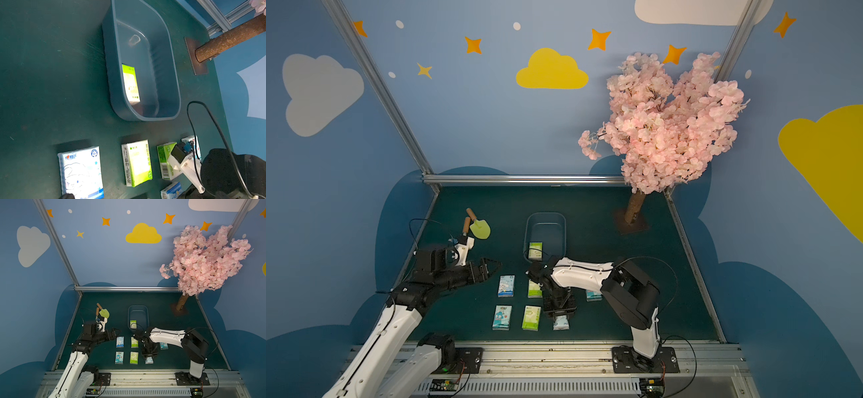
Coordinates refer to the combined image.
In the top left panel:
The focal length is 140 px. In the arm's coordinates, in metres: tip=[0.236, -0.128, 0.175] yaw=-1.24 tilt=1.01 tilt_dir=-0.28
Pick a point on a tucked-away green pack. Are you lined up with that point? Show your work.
Tucked-away green pack: at (164, 160)
Spot straight below the gripper: (76, 176)
Gap right in the picture: about 0.191 m
Gap up in the picture: about 0.016 m
Picture right, in the arm's axes = (cos(yaw), sin(yaw)) = (cos(-1.24), sin(-1.24)) = (0.325, -0.946)
Picture up, in the arm's axes = (-sin(yaw), cos(yaw)) = (0.946, 0.325)
Move = gap right * picture right + gap up * picture up = 0.191 * (0.325, -0.946) + 0.016 * (0.946, 0.325) = (0.077, -0.175) m
Target = tip + move = (0.236, -0.128) + (0.077, -0.175) = (0.313, -0.303) m
Distance to move = sqrt(0.077^2 + (-0.175)^2) = 0.191 m
Lined up (within 0.02 m)? 0.191 >= 0.02, so no
